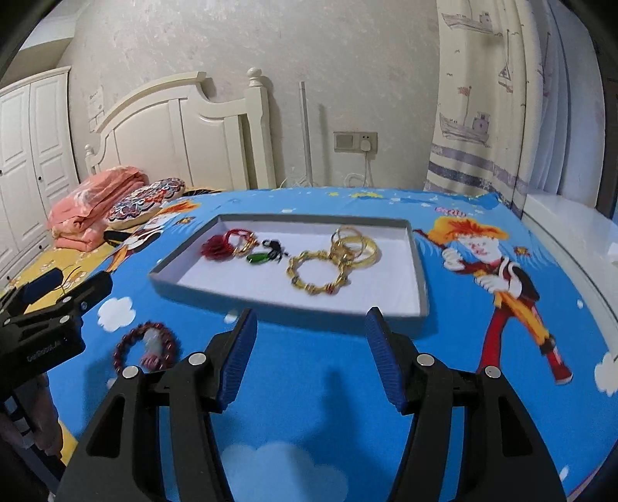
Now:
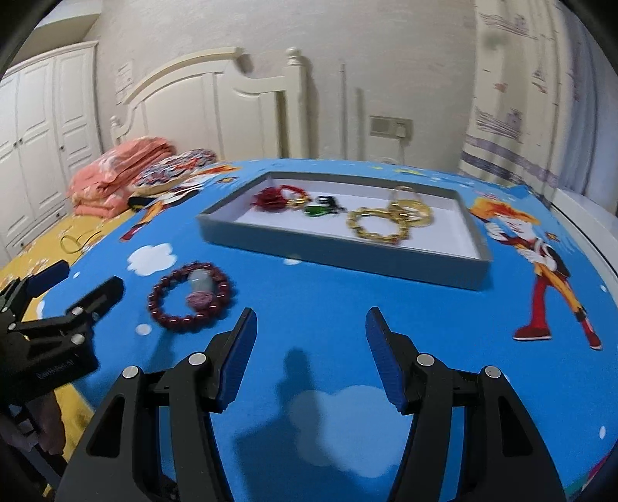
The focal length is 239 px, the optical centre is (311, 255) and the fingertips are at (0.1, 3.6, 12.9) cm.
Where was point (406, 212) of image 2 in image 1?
[350, 253]
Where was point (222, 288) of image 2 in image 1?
[169, 349]
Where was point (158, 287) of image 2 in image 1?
[120, 345]
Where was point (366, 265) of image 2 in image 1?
[300, 321]
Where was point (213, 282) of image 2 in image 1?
[162, 343]
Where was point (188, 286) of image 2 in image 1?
[142, 346]
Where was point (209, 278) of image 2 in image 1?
[158, 339]
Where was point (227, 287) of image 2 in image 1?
[173, 347]
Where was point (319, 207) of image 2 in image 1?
[262, 254]
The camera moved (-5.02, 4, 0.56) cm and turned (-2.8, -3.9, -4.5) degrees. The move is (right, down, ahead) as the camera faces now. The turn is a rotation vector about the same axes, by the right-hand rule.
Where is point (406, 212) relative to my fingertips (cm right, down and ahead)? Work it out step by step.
Same point in image 1: (350, 253)
Lens distortion: too large to triangulate
Depth: about 27.4 cm
Right of the camera: about 11.8 cm
Down from the camera: about -5.2 cm
Offset = (right, down, depth) - fingertips = (11.8, -5.2, 27.4) - (0.1, 3.6, 12.9) = (11.7, -8.8, 14.5) cm
Would the fingertips close on that exact spot? no
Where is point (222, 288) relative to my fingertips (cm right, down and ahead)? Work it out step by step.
Same point in image 1: (169, 349)
Lens distortion: too large to triangulate
Depth: about 18.2 cm
Right of the camera: about -7.1 cm
Down from the camera: about 2.7 cm
Offset = (right, down, depth) - fingertips = (-7.1, 2.7, 18.2) - (0.1, 3.6, 12.9) = (-7.2, -0.9, 5.3) cm
Would the fingertips close on that exact spot? no
